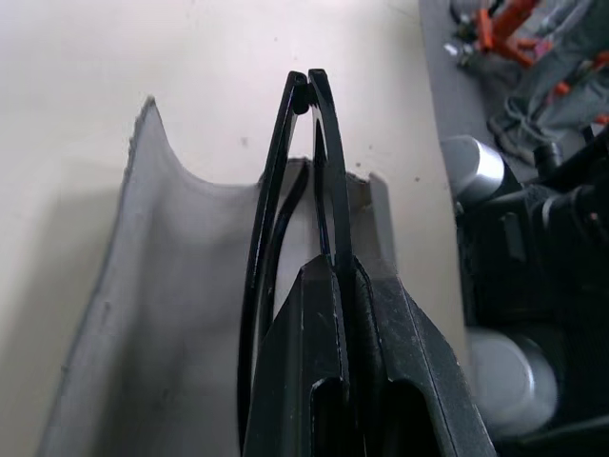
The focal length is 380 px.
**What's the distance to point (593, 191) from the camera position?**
29.1 cm

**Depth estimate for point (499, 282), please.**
35.9 cm

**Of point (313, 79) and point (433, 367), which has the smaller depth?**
point (433, 367)

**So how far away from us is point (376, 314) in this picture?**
6.7 cm

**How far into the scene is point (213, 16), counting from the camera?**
24.0 cm

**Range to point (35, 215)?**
15.2 cm

